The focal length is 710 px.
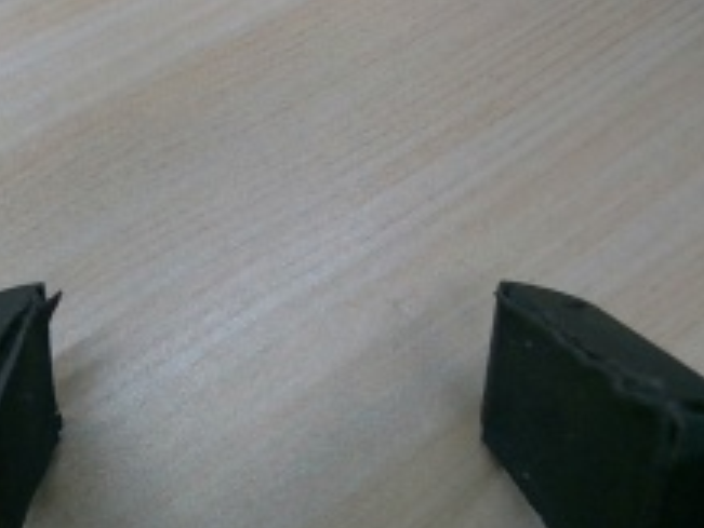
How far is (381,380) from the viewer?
0.112m

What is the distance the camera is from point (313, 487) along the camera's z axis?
10.3 cm

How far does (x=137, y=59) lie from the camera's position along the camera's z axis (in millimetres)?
130

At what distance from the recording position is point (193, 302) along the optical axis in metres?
0.112

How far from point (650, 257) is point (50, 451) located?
0.338 ft

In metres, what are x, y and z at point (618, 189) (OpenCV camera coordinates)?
(0.046, -0.013, 0.136)

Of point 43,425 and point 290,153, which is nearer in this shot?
point 43,425

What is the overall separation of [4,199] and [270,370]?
5.5cm

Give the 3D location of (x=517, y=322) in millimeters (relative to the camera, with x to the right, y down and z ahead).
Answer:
(19, 7, 88)

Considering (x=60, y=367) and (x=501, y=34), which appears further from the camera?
(x=501, y=34)

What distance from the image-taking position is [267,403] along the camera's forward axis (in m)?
0.107

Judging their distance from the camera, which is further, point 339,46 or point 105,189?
point 339,46

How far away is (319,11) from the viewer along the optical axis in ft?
0.469

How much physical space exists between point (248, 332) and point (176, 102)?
47 millimetres

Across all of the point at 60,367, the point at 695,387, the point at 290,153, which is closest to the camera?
the point at 695,387

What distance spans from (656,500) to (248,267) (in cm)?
6.8

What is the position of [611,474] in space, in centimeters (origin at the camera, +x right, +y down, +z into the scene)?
(2.5, 2.1, 7.5)

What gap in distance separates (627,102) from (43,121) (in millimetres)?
109

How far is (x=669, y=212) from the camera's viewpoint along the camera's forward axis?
13.6 cm

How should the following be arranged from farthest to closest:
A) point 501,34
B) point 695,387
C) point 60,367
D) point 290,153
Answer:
point 501,34
point 290,153
point 60,367
point 695,387

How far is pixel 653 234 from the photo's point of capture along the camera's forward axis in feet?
0.435

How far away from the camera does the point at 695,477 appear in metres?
0.069

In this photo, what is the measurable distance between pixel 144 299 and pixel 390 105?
0.194 ft
